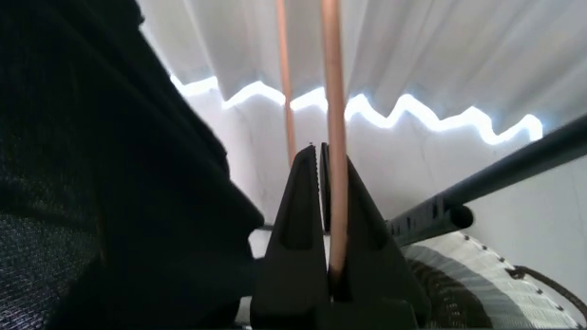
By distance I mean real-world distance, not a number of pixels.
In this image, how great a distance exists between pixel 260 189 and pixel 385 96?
54.3 cm

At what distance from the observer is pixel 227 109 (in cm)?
113.3

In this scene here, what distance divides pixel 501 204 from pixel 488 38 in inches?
22.67

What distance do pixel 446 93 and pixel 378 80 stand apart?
25.0 centimetres

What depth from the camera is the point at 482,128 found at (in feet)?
3.68

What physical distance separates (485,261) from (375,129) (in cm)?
61.2

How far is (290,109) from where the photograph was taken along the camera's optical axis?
113.9 cm

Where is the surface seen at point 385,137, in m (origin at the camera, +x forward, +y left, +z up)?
(1.106, -0.330, 0.098)

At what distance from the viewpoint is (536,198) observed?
1061 mm

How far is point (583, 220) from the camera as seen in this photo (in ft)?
3.46

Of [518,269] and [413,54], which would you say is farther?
[413,54]

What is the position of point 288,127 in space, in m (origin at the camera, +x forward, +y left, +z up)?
(1.120, 0.020, 0.137)

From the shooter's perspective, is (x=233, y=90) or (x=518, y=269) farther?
(x=233, y=90)

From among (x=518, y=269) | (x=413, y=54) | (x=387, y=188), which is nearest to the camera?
(x=518, y=269)

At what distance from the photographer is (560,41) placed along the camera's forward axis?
75.7cm

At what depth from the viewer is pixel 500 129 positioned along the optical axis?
3.648 ft

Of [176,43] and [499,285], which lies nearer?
[499,285]

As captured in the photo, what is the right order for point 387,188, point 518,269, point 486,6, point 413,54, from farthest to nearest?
point 387,188, point 413,54, point 486,6, point 518,269

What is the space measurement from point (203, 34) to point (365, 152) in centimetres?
65.3

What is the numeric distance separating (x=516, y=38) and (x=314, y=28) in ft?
1.72

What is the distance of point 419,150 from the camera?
43.40 inches

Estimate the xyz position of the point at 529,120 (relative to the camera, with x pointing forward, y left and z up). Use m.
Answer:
(1.061, -0.829, 0.155)

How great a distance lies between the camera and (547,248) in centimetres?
102.0
